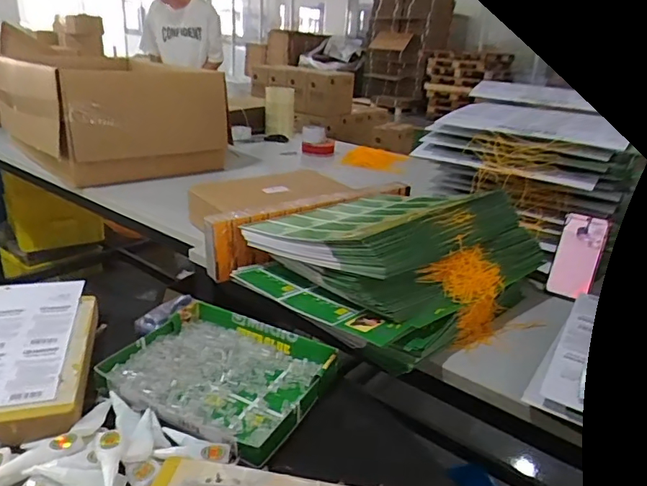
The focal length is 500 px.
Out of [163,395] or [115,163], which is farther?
[115,163]

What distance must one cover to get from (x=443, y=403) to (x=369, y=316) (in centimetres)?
15.2

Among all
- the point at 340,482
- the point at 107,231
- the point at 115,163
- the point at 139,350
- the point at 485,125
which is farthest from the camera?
the point at 107,231

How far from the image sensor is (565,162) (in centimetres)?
94.8

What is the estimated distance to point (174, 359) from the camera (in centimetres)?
69.8

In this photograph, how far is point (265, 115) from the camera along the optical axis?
7.214 feet

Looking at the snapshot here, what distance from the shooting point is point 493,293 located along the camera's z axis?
0.797 meters

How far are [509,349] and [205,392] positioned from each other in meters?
0.451

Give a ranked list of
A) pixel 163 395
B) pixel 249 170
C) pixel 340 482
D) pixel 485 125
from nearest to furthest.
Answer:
pixel 340 482
pixel 163 395
pixel 485 125
pixel 249 170

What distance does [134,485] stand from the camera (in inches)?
19.79

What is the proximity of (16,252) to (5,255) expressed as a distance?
0.220 ft

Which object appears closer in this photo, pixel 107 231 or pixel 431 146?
pixel 431 146

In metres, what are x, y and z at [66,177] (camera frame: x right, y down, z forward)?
(-0.724, -0.186, 1.418)

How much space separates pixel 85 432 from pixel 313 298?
14.06 inches

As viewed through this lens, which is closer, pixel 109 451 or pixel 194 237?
pixel 109 451

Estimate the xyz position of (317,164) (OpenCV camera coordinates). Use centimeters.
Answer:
(-2.2, -28.5, 181.6)

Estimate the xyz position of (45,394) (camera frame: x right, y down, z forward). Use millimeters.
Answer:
(-317, 172, 574)

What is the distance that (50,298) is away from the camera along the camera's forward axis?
0.772 metres

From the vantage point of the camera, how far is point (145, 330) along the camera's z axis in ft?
2.485

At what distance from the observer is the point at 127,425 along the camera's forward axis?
581 millimetres

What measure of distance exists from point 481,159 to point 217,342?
2.034 ft

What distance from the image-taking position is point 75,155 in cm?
134.5

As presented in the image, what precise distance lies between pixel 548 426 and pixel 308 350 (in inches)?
13.15
